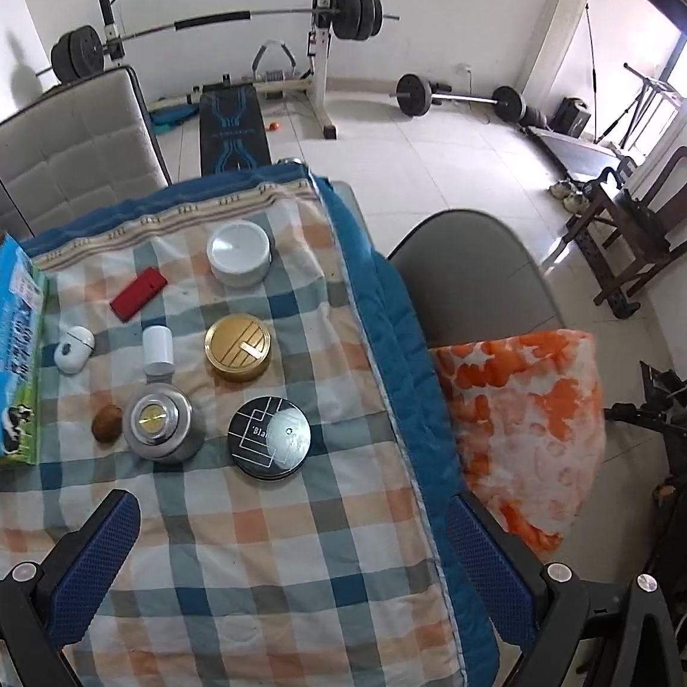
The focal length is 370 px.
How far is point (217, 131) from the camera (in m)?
1.247
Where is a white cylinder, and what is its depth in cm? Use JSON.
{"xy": [237, 251], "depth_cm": 34.9}
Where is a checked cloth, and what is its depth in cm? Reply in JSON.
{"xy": [286, 616], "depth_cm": 27.4}
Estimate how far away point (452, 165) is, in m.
1.433
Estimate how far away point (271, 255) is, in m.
0.374
